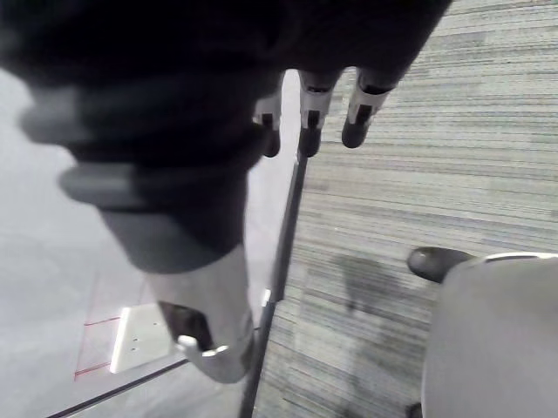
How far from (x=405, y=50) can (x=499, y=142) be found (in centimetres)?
61.1

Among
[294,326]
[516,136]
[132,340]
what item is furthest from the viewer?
[294,326]

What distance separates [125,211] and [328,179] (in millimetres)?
659

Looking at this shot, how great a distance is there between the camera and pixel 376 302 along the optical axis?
0.574 metres

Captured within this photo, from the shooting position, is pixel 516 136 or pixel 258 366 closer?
pixel 516 136

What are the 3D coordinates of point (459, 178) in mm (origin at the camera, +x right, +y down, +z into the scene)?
(381, -82, 534)

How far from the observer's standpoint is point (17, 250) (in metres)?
0.233

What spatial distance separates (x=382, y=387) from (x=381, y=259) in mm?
265

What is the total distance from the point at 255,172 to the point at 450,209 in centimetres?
40.4

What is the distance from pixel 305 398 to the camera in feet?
2.022

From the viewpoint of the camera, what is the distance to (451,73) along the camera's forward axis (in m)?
0.573

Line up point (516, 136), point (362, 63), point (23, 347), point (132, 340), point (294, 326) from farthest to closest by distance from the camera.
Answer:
point (294, 326)
point (516, 136)
point (132, 340)
point (23, 347)
point (362, 63)

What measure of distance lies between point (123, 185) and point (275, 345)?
0.715 metres

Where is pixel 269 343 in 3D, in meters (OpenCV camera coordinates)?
(-0.007, 0.326, 0.681)

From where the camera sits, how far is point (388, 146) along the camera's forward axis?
2.004ft

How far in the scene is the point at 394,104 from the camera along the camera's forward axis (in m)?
0.619

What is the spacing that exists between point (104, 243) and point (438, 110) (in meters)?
0.673

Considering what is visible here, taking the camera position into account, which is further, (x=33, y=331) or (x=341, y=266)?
(x=341, y=266)

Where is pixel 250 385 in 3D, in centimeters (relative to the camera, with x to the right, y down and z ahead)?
(-5.4, 41.9, 65.6)

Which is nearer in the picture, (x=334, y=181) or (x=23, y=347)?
(x=23, y=347)

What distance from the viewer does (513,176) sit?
0.494 metres

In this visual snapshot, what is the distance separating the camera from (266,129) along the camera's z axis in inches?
2.58

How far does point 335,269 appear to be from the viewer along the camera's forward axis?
24.74 inches
